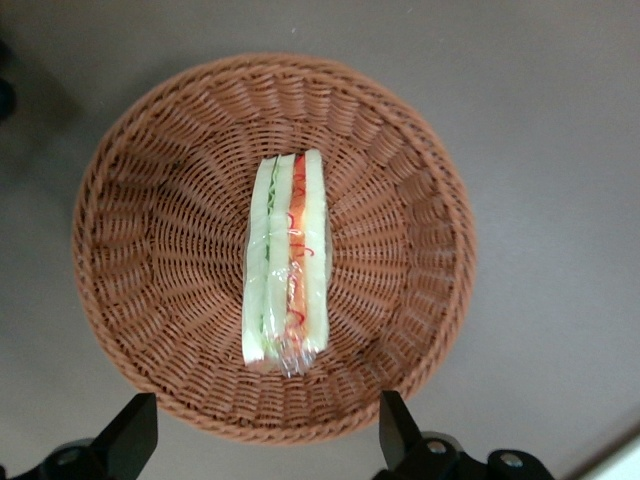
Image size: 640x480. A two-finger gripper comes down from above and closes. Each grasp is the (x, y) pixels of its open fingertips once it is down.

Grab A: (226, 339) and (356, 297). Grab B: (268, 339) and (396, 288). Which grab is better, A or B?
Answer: A

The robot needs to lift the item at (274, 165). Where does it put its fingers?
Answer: [[217, 307], [356, 275]]

